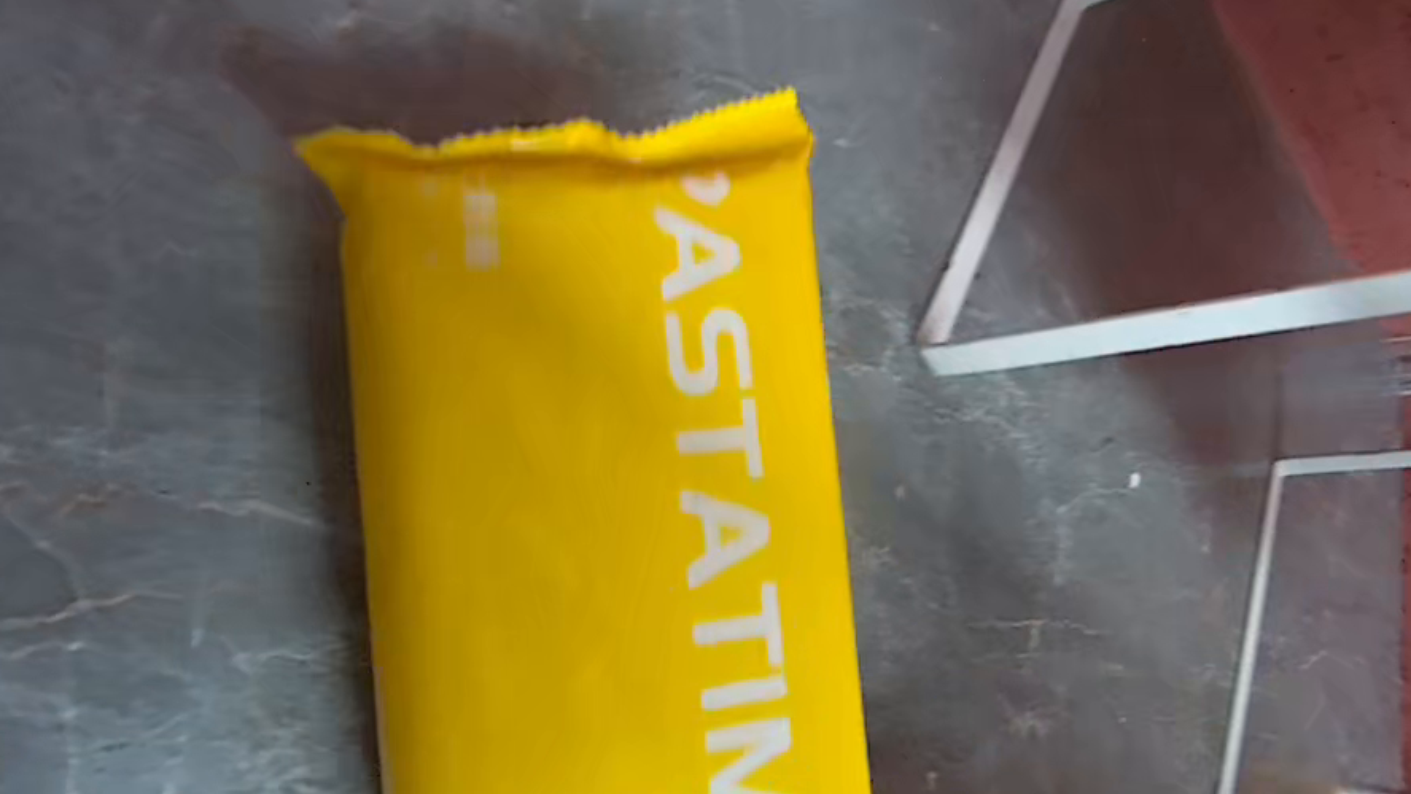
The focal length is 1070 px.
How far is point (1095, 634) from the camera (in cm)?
40.7
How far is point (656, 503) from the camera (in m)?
0.177
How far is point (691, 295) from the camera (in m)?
0.184
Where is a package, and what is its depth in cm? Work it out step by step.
Pixel: (581, 276)
Endpoints: (384, 765), (861, 720)
Size in pixels = sqrt((861 - 384)^2 + (765 - 720)^2) = 479 px
Real size: about 7.8 cm
Depth = focal length * real size / size in pixels = 1070 * 7.8 / 479 = 17.4 cm
